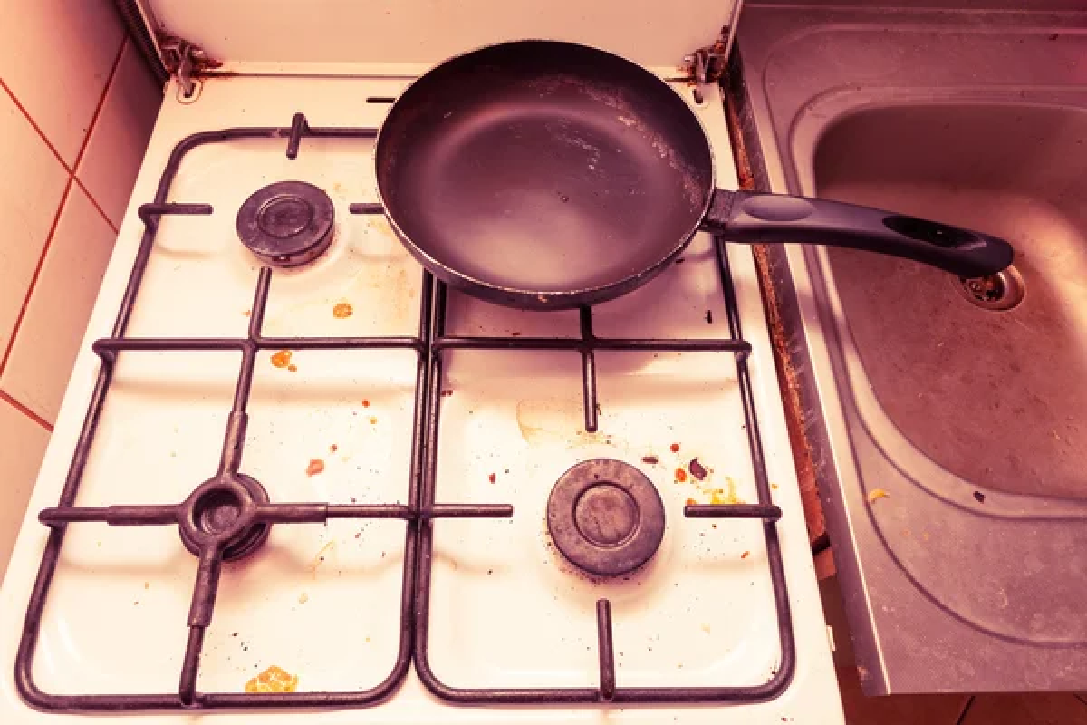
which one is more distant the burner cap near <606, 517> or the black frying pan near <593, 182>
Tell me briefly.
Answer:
Probably the black frying pan.
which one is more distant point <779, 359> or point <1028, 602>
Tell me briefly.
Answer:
Probably point <779, 359>.
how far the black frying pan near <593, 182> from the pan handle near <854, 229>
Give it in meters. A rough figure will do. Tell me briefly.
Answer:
roughly 0.18 m
